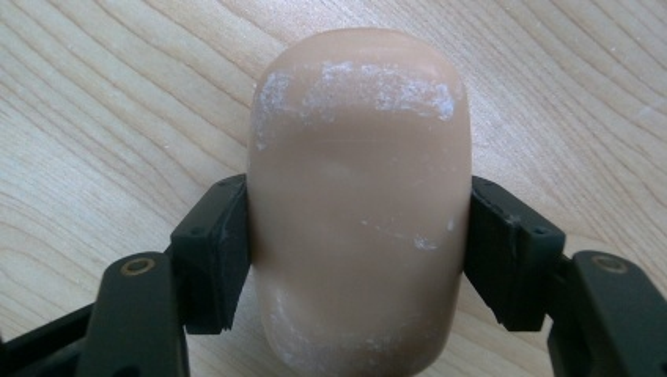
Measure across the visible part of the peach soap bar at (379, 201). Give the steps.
Actual size ≈ 5.2 cm
Edge pixels: (249, 201), (468, 201)
Size in pixels = 468 − 249 = 219 px
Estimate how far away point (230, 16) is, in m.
0.105
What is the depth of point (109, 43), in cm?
10.6
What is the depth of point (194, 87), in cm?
10.9
